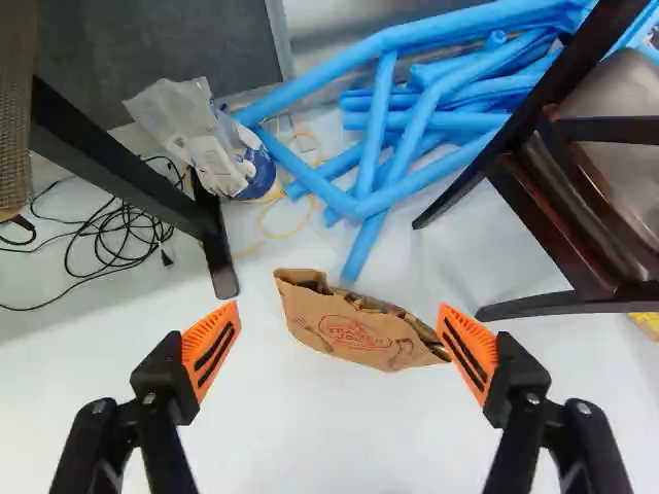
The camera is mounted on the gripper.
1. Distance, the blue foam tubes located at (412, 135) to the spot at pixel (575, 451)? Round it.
It's about 79 cm.
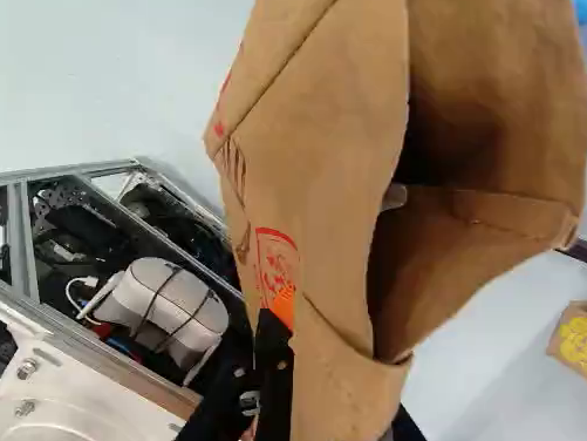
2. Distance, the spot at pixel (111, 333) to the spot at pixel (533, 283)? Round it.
It's about 109 cm.
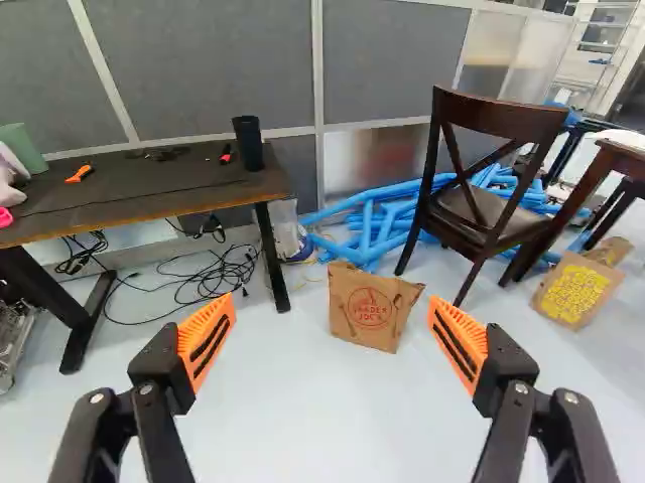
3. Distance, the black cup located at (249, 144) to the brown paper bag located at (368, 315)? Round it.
It's about 78 cm.
